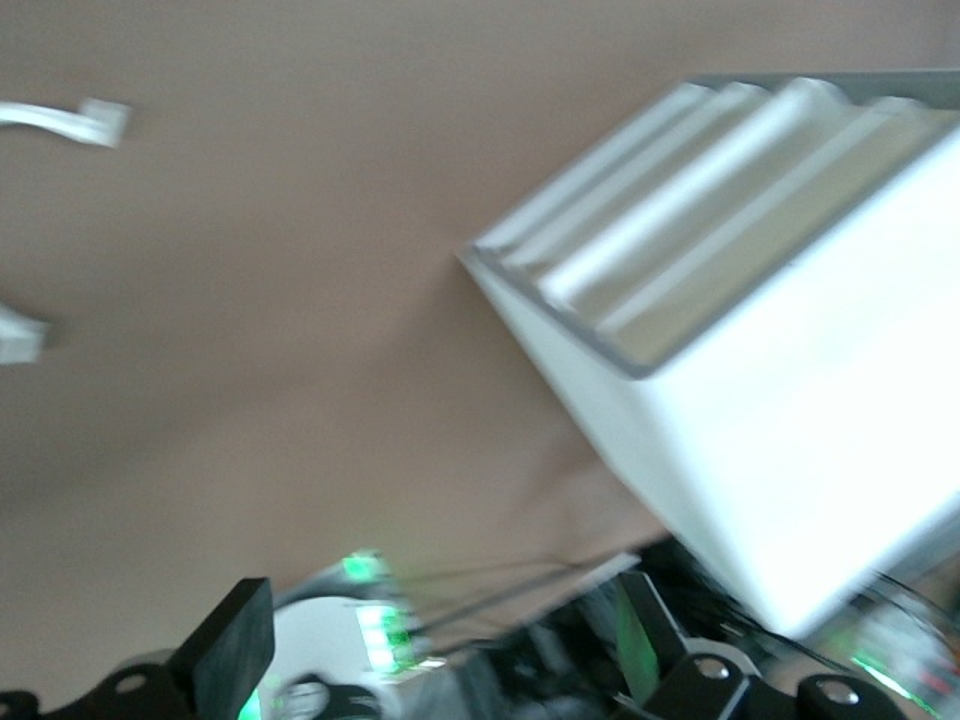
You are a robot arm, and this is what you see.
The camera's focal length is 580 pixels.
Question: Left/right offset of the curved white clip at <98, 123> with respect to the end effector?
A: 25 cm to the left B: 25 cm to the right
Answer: A: 25 cm to the left

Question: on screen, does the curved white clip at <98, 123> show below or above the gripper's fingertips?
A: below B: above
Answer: B: above

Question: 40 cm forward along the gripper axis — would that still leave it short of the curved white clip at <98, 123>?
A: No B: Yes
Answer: A: No

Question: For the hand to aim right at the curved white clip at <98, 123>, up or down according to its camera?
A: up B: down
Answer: A: up

